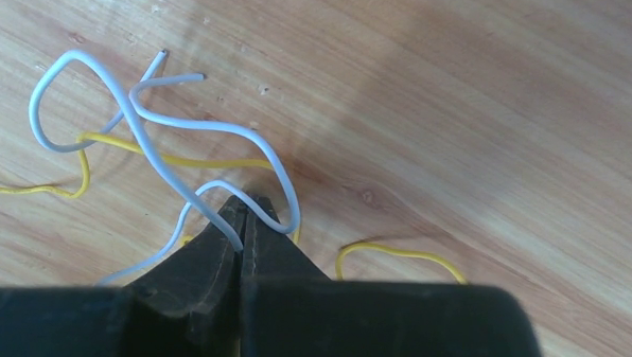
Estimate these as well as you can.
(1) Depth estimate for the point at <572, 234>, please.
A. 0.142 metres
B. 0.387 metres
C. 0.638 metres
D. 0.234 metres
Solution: A
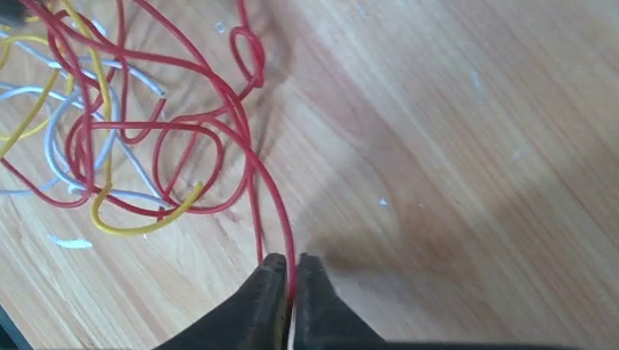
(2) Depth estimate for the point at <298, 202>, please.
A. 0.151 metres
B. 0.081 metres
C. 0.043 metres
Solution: A
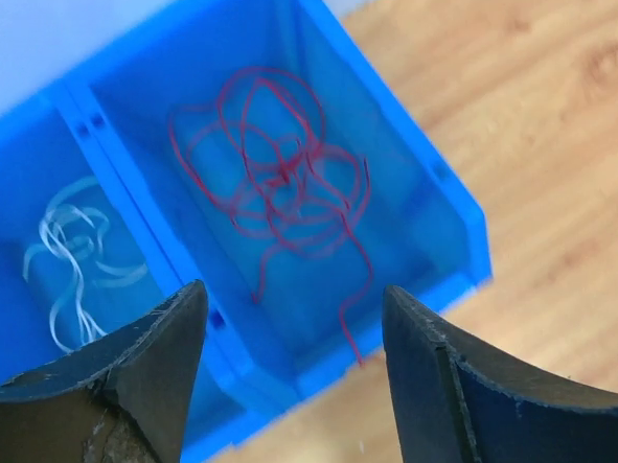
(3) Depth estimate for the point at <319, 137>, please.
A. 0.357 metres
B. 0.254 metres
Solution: A
